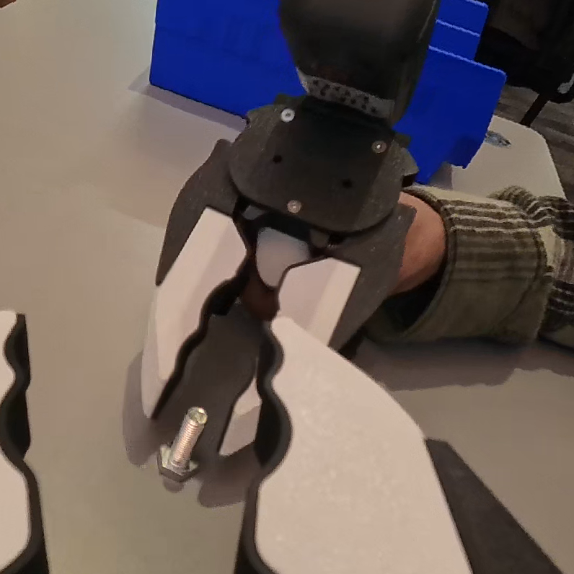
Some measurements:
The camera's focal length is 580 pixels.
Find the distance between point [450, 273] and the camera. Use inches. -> approximately 13.3 inches
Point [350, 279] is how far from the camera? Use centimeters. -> approximately 24.8 centimeters
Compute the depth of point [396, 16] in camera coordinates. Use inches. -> approximately 7.3 inches
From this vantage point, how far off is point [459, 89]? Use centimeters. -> approximately 50.3 centimeters
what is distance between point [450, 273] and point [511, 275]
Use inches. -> approximately 1.6 inches
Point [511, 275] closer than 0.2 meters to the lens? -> no
